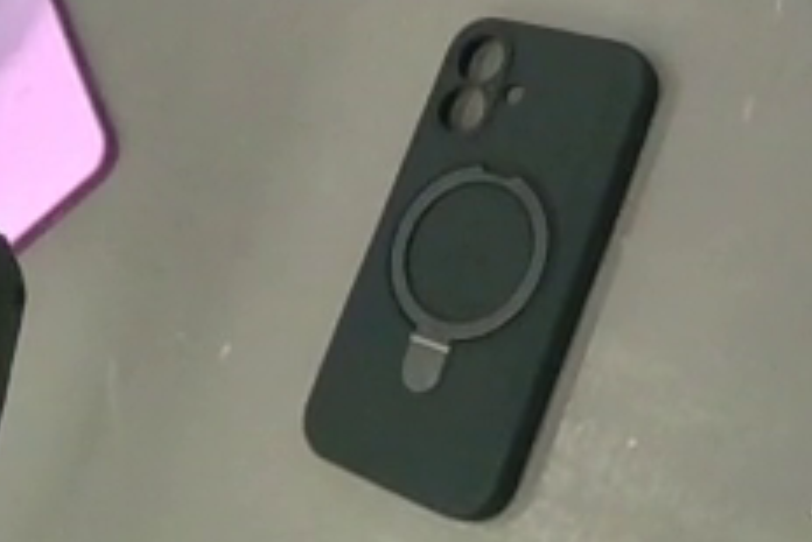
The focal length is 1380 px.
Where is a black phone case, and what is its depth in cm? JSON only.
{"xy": [467, 302], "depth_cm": 41.3}
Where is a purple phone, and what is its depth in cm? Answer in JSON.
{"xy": [29, 138], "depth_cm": 55.1}
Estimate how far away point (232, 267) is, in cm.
48.0
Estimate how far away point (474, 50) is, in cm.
45.5
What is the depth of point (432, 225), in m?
0.43
